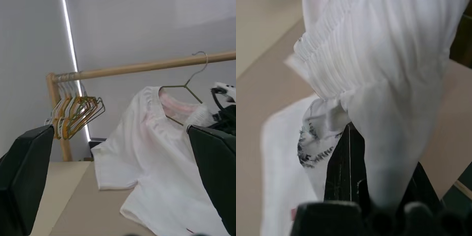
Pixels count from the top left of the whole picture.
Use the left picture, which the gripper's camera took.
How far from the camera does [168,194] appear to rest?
495mm

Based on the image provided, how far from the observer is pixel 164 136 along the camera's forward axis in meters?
0.52

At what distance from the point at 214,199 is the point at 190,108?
44.1 centimetres

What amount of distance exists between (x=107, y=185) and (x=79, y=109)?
27.3 centimetres

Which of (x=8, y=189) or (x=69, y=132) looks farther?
(x=69, y=132)

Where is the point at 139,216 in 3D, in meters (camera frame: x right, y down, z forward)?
(0.048, 0.216, 0.441)

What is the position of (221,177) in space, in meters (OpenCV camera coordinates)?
(0.040, 0.023, 0.081)

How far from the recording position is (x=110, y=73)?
676 mm

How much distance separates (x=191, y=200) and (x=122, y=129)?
253mm

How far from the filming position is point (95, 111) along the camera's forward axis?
82.1 cm

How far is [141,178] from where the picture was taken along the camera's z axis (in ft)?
1.86

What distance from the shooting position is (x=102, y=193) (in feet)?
1.75

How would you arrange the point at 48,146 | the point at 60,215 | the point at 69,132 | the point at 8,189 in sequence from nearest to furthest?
the point at 8,189 < the point at 48,146 < the point at 60,215 < the point at 69,132

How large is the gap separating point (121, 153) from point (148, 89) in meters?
0.20

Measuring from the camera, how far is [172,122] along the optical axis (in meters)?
0.53

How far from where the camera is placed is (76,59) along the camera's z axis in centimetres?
135.1

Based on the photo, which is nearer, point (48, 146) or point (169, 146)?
point (48, 146)

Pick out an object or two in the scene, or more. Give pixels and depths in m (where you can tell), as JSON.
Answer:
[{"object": "shorts", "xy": [157, 146], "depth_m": 0.530}, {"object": "wooden rail", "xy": [153, 65], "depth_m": 0.655}, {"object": "wire hanger", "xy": [183, 92]}]
